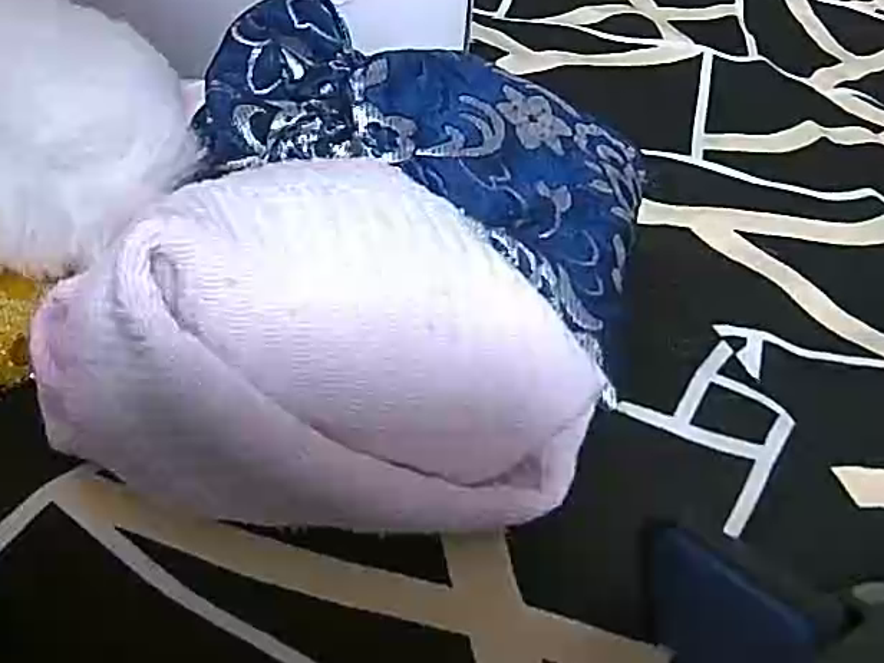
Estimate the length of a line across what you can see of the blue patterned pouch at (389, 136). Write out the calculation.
Real size ≈ 8.8 cm
Edges: (214, 55), (632, 249)
Size in the image = √((632 − 214)² + (249 − 55)²) = 461 px
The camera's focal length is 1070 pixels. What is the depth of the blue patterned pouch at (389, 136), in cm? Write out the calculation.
Distance from the camera = focal length × real size ÷ size in the image = 1070 × 8.8 ÷ 461 = 20.4 cm
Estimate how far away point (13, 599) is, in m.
0.15
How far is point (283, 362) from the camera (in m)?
0.14
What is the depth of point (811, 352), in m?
0.20
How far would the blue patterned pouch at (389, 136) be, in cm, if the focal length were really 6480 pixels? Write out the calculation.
Distance from the camera = focal length × real size ÷ size in the image = 6480 × 8.8 ÷ 461 = 123.7 cm
